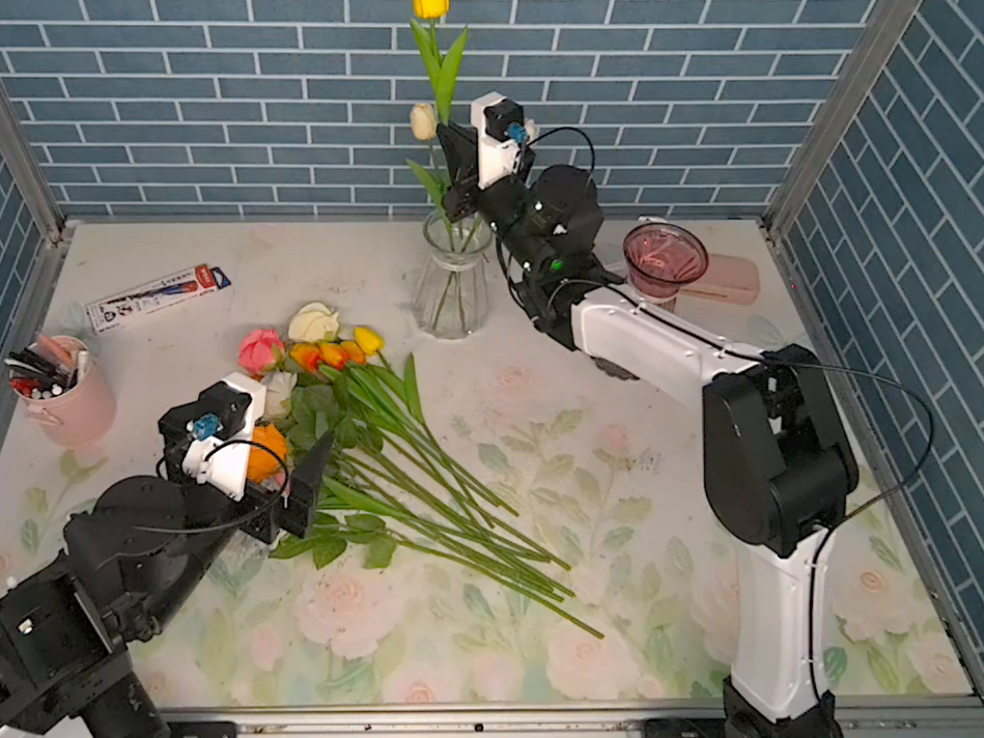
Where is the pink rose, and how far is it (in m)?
(257, 349), 0.997 m
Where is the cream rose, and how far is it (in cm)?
(312, 316), 105.4 cm
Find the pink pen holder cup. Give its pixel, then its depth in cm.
(62, 387), 89.6 cm
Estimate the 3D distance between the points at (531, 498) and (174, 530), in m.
0.560
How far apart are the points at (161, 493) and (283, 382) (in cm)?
45.8
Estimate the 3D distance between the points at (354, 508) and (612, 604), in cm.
31.1
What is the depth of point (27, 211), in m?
1.213
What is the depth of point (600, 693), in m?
0.799
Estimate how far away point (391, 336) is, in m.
1.092
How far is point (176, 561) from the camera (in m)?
0.507
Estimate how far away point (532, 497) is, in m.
0.939
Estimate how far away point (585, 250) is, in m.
0.743
